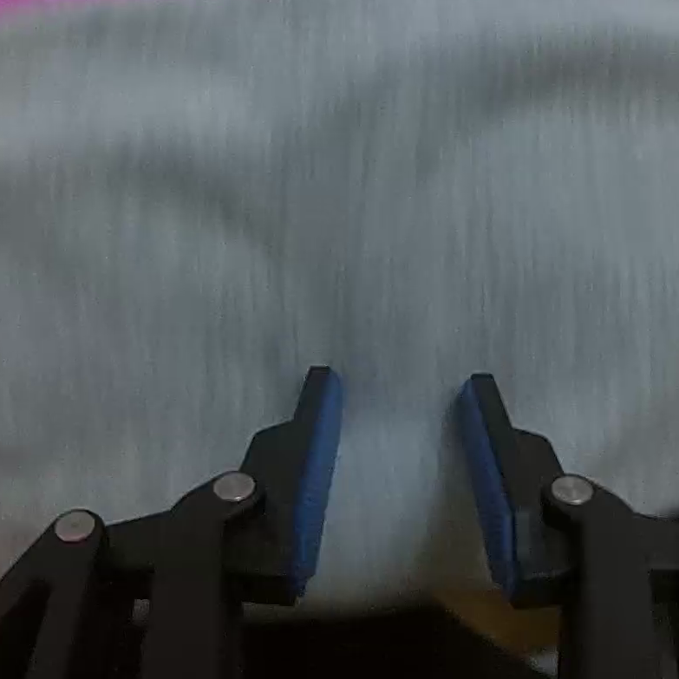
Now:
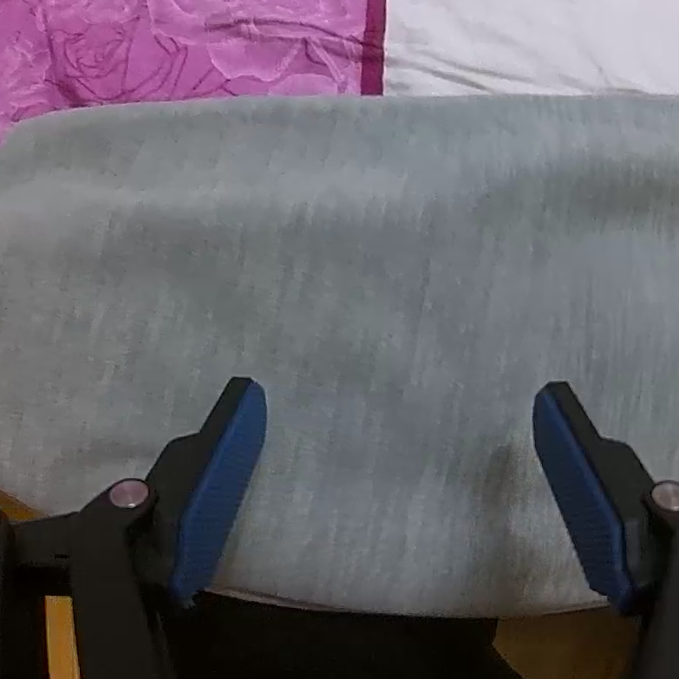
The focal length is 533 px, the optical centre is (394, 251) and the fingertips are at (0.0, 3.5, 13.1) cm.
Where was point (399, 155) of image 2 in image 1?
[242, 56]
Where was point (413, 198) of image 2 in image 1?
[261, 109]
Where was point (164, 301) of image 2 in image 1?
out of view
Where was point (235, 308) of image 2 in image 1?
[64, 272]
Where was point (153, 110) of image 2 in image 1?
out of view
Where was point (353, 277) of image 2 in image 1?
[198, 218]
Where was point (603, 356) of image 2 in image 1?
[511, 279]
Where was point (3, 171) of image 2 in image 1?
out of view
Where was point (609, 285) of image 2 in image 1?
[512, 190]
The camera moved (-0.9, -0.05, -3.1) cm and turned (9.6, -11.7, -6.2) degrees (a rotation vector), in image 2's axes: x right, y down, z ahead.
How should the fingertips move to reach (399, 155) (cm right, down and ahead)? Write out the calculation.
In image 1: (242, 56)
Lens distortion: too large to triangulate
Depth ~ 16.6 cm
Right of the camera = (x - centre x) * depth / focal length = (399 - 394) * 16.6 / 533 = 0.2 cm
Down from the camera = (y - centre y) * depth / focal length = (155 - 251) * 16.6 / 533 = -3.0 cm
Offset = (right, down, depth) - fingertips = (0.2, -3.0, 16.6) - (0.0, 3.5, 13.1) = (0.2, -6.5, 3.5) cm
Would the fingertips close on that exact spot? no
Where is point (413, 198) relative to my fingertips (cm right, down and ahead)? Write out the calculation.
In image 1: (261, 109)
Lens distortion: too large to triangulate
Depth ~ 16.0 cm
Right of the camera = (x - centre x) * depth / focal length = (413 - 394) * 16.0 / 533 = 0.6 cm
Down from the camera = (y - centre y) * depth / focal length = (198 - 251) * 16.0 / 533 = -1.6 cm
Offset = (right, down, depth) - fingertips = (0.6, -1.6, 16.0) - (0.0, 3.5, 13.1) = (0.6, -5.1, 2.9) cm
Would the fingertips close on that exact spot? no
